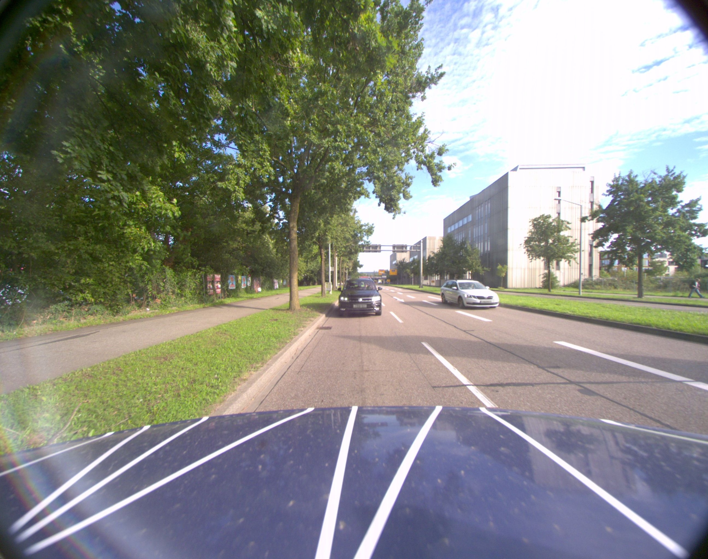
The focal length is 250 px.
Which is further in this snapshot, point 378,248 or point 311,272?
point 311,272

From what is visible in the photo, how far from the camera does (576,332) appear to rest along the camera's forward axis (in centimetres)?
737

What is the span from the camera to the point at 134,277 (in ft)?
30.8

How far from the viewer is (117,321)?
8084mm

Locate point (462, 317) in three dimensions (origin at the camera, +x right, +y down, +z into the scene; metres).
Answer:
(4.52, 1.47, 10.45)

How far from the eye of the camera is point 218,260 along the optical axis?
16881mm

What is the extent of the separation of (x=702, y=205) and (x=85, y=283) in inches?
1427

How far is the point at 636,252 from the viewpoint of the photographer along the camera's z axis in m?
19.4

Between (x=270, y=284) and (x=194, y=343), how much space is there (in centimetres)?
2717

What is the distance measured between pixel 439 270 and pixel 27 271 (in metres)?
67.6

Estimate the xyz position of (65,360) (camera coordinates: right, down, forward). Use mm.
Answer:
(-5528, 1496, 4736)

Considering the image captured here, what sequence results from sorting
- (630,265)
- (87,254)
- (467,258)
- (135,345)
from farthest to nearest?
1. (467,258)
2. (630,265)
3. (87,254)
4. (135,345)

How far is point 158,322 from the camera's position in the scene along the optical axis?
8.60 metres

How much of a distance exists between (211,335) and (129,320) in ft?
12.7

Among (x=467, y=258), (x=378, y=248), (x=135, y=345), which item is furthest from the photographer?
(x=467, y=258)

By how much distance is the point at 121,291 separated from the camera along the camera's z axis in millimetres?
8093

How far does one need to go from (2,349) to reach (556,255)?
1527 inches

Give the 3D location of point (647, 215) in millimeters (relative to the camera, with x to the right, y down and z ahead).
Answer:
(21748, -4961, 18507)

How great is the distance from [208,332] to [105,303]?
3411mm

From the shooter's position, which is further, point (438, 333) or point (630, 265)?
point (630, 265)

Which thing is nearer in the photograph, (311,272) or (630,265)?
(630,265)

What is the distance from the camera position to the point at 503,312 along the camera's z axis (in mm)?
11820

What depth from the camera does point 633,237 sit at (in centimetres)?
1917
